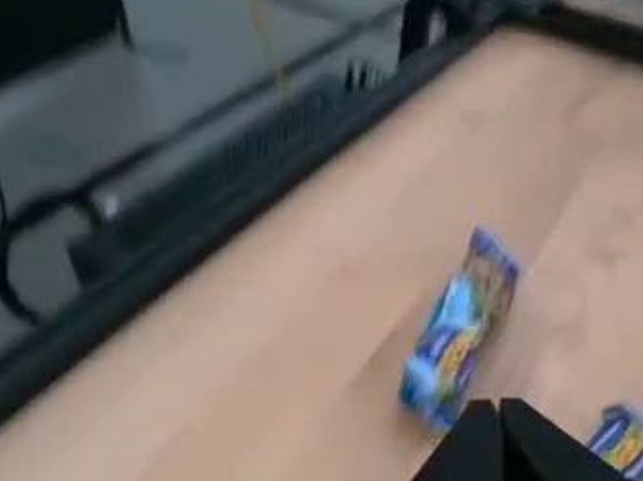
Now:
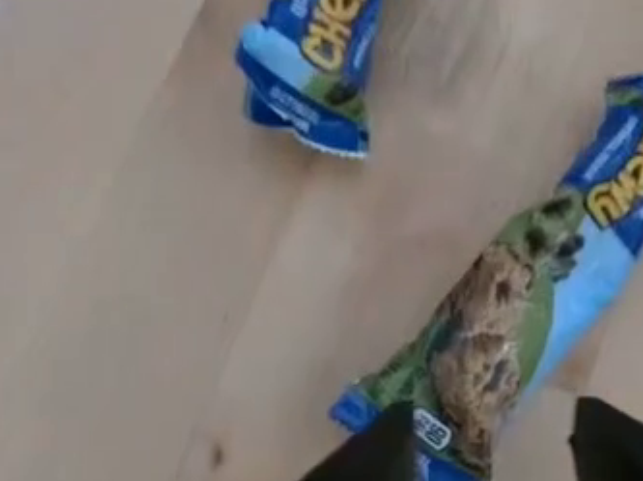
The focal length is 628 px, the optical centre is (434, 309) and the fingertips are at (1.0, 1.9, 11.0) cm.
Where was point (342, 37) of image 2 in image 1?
[454, 370]
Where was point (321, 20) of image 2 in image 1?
[445, 360]
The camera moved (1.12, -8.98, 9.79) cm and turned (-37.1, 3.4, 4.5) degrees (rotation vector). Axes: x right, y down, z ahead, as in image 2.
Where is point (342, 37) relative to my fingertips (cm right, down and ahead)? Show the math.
Same point in image 1: (454, 370)
Lens distortion: small
Corrected for the turn = (454, 370) rotated by (37.1, -3.4, -4.5) degrees = (403, -77)
Parallax in y = -77 − 37 = -114 px
Pixels from centre = -77 − 309 = -386 px
Depth = (focal length × move down − pixels from centre × move ahead) / parallax = (628 × (-8.98) − (-386) × 9.79) / (-114) = (-5639.44 − (-3778.94)) / (-114) = -1860.5 / (-114) = 16.3 cm
Right of the camera = (x − centre x) × depth / focal length = (342 − 434) × 16.3 / 628 = -2.4 cm
Down from the camera = (y − centre y) × depth / focal length = (37 − 309) × 16.3 / 628 = -7.1 cm
From the fingertips = (right, down, depth) − fingertips = (-2.4, -7.1, 16.3) − (1.0, 1.9, 11.0) = (-3.4, -9.0, 5.3) cm
Between the fingers? no
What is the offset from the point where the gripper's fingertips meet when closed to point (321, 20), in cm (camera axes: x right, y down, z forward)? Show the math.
Same point in image 1: (445, 360)
Lens distortion: small
Corrected for the turn = (445, 360) rotated by (37.1, -3.4, -4.5) degrees = (391, -90)
Parallax in y = -90 − 20 = -110 px
Pixels from centre = -90 − 309 = -399 px
Depth = (focal length × move down − pixels from centre × move ahead) / parallax = (628 × (-8.98) − (-399) × 9.79) / (-110) = (-5639.44 − (-3906.21)) / (-110) = -1733.23 / (-110) = 15.8 cm
Right of the camera = (x − centre x) × depth / focal length = (321 − 434) × 15.8 / 628 = -2.8 cm
Down from the camera = (y − centre y) × depth / focal length = (20 − 309) × 15.8 / 628 = -7.3 cm
From the fingertips = (right, down, depth) − fingertips = (-2.8, -7.3, 15.8) − (1.0, 1.9, 11.0) = (-3.8, -9.2, 4.8) cm
Between the fingers? no
